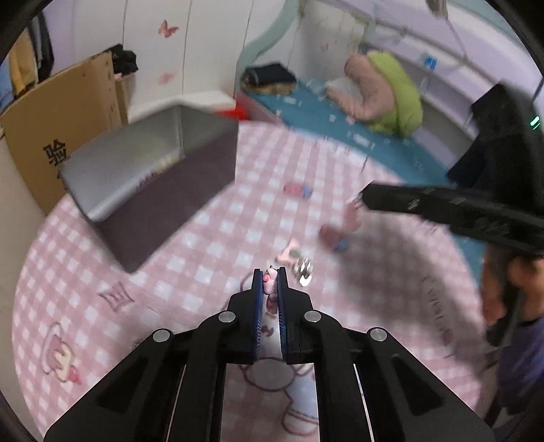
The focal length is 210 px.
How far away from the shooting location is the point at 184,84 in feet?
3.54

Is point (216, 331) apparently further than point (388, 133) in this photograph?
No

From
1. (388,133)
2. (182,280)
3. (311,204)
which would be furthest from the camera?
(388,133)

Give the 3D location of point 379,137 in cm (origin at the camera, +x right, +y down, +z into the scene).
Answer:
(70.0, -56.0, 111.2)

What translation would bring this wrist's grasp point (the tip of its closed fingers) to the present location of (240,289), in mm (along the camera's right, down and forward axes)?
(-21, 12, 19)

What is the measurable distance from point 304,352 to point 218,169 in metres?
0.16

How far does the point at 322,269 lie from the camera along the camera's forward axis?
0.17m

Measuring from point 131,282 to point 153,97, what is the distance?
141.3 cm

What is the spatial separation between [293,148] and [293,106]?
1.02 meters

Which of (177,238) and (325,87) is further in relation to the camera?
(325,87)

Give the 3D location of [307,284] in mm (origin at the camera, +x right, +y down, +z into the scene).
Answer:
(31, 46, 161)

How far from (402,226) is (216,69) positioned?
1.47 metres

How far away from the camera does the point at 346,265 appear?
0.18 m

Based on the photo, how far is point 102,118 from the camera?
46.8 cm

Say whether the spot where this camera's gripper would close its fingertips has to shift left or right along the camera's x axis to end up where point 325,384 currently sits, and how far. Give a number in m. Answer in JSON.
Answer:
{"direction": "right", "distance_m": 0.017}

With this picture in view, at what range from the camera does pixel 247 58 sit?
110.2 centimetres

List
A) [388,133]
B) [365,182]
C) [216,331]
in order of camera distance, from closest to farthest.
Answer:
1. [216,331]
2. [365,182]
3. [388,133]

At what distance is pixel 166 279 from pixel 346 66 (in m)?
1.71

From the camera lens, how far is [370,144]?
1.01m

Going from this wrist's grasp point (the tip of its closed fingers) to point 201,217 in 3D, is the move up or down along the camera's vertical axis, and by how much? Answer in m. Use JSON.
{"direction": "up", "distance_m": 0.043}

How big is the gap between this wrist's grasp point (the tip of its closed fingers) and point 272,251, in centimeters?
4.5

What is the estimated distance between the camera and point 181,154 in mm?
232

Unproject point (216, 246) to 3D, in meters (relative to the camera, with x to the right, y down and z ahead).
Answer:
(-0.042, 0.016, 0.168)

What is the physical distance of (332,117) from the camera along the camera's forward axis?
112.0 cm

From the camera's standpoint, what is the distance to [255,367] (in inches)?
4.61

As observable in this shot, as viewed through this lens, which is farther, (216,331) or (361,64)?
(361,64)

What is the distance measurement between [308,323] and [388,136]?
151.6 cm
